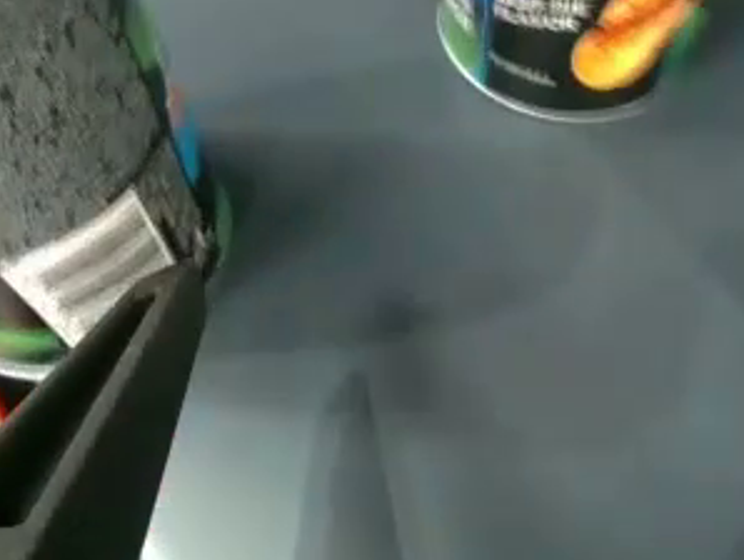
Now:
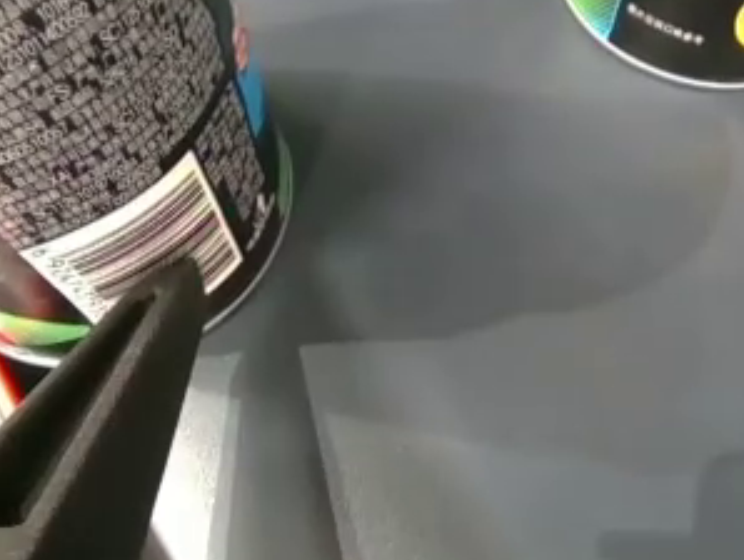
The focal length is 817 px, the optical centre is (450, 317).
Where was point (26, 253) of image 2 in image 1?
[4, 274]
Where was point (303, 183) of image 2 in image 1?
[240, 222]
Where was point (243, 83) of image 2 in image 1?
[178, 140]
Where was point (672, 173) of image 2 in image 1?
[544, 193]
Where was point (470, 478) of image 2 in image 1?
[379, 445]
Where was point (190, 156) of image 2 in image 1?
[131, 193]
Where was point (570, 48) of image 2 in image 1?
[459, 99]
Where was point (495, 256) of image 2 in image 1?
[398, 268]
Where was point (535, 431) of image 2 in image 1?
[432, 404]
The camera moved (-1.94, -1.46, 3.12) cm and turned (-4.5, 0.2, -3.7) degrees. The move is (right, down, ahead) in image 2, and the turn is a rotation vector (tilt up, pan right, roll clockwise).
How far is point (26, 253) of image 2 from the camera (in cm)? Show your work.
In image 1: (4, 274)
Lens distortion: small
Corrected for the turn = (4, 274) rotated by (4.5, -0.2, 3.7) degrees = (2, 180)
Shift in y = 180 - 253 = -73 px
Pixels from centre = 180 - 317 = -137 px
Depth = (focal length * move down - pixels from centre * move ahead) / shift = (817 * (-1.46) - (-137) * 3.12) / (-73) = (-1192.82 - (-427.44)) / (-73) = -765.38 / (-73) = 10.5 cm
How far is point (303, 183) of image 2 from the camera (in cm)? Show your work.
In image 1: (240, 222)
Lens distortion: small
Corrected for the turn = (240, 222) rotated by (4.5, -0.2, 3.7) degrees = (243, 142)
Shift in x = 243 - 303 = -60 px
Pixels from centre = 243 - 450 = -207 px
Depth = (focal length * move right - pixels from centre * move ahead) / shift = (817 * (-1.94) - (-207) * 3.12) / (-60) = (-1584.98 - (-645.84)) / (-60) = -939.14 / (-60) = 15.7 cm
